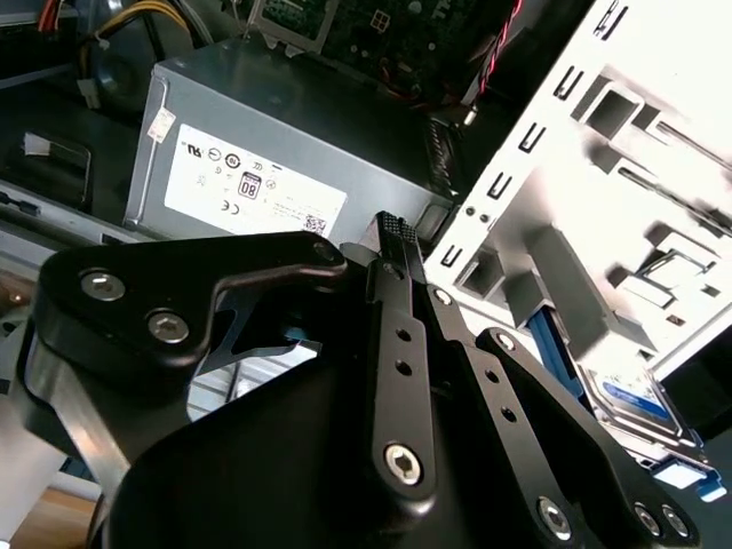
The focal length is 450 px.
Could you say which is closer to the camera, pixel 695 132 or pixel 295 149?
pixel 295 149

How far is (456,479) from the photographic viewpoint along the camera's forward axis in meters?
0.075

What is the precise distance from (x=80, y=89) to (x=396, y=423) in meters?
0.357

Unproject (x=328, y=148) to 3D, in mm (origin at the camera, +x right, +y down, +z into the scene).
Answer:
(-15, -54, 196)

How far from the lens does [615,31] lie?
152 mm

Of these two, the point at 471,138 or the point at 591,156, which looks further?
the point at 591,156

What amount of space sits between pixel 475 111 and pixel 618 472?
0.247 meters

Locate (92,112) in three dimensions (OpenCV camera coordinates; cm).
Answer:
(-20.0, -11.7, 32.8)

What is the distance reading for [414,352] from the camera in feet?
0.297

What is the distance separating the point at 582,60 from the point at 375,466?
0.158 metres

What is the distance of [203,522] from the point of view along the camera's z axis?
0.053 metres

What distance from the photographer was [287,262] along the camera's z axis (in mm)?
105

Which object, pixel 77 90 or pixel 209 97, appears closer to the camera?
pixel 209 97

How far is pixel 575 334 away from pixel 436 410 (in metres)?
0.228

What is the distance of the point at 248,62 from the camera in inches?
9.38

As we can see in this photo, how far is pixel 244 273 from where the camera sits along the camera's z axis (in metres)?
0.093

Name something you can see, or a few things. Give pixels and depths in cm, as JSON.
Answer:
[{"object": "disk", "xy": [628, 395], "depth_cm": 32.3}, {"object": "grey fixture tray", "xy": [595, 137], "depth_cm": 33.5}]

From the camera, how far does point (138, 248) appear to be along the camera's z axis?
84 mm
